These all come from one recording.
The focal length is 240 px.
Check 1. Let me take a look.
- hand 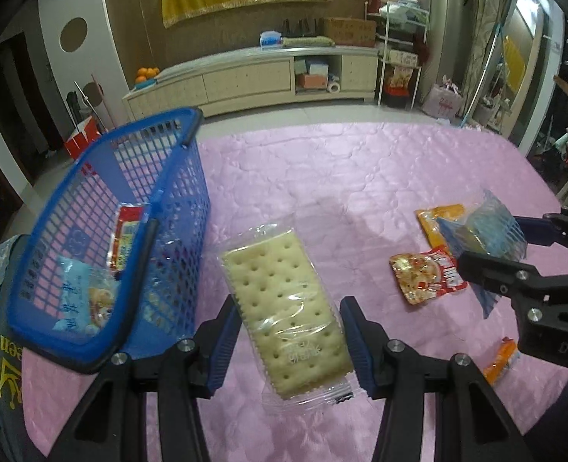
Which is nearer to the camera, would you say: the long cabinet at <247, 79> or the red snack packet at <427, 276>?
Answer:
the red snack packet
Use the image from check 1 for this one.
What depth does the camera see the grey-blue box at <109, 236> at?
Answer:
255 mm
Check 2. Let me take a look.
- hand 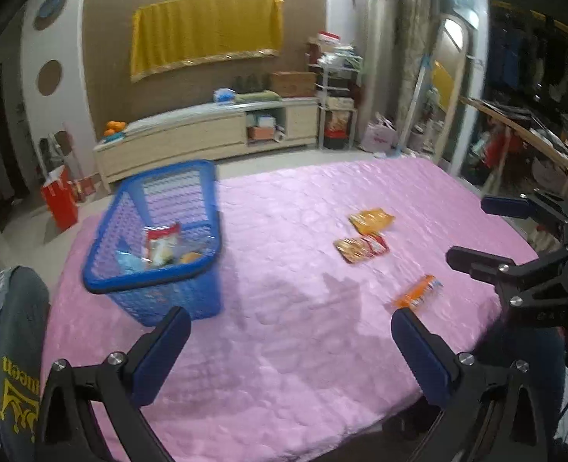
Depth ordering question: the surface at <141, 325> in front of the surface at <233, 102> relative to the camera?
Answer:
yes
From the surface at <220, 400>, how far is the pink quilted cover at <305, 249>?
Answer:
275 mm
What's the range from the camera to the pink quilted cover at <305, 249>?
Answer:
407 mm
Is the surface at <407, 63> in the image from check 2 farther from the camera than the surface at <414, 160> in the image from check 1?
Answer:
yes
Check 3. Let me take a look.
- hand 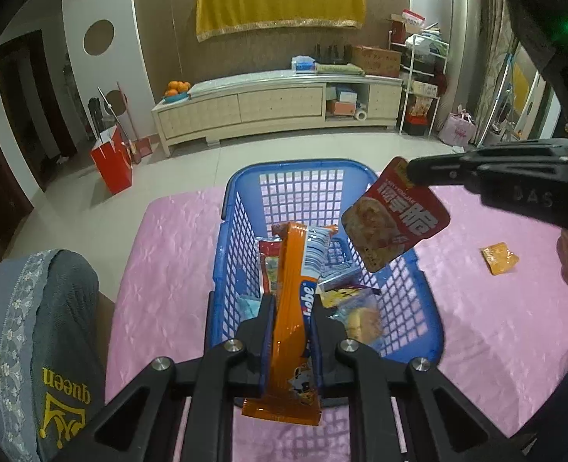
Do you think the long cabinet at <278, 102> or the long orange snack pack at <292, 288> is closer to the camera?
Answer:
the long orange snack pack
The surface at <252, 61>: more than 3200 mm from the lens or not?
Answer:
no
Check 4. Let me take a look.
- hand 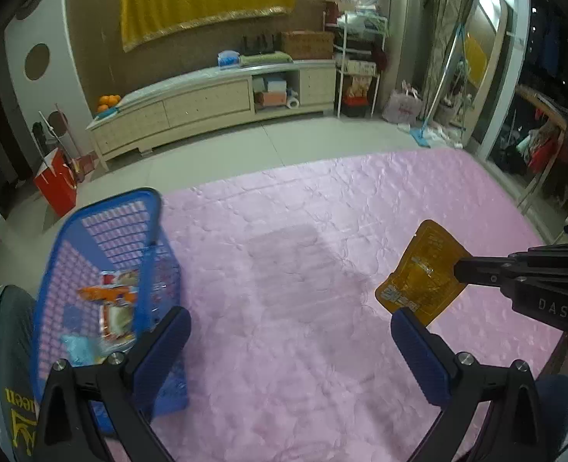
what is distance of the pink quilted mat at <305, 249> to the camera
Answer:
342 mm
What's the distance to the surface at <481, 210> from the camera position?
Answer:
385 mm
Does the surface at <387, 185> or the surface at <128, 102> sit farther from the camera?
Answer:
the surface at <128, 102>
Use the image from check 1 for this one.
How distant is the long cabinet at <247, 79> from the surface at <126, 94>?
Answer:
1066 mm
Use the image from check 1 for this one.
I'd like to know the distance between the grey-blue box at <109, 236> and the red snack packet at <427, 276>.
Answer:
390 mm
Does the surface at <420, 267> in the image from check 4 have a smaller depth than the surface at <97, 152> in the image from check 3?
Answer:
yes
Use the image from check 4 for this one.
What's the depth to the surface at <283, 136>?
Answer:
1390 mm
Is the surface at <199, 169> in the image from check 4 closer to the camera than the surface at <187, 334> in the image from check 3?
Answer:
no
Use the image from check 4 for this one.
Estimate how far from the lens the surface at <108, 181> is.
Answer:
1234 mm
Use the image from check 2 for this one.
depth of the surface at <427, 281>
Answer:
318 mm
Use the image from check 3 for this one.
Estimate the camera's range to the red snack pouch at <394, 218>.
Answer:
169 mm
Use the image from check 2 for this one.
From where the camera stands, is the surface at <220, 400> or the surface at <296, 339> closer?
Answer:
the surface at <220, 400>
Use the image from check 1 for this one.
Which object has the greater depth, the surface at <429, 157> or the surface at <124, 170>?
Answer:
the surface at <429, 157>
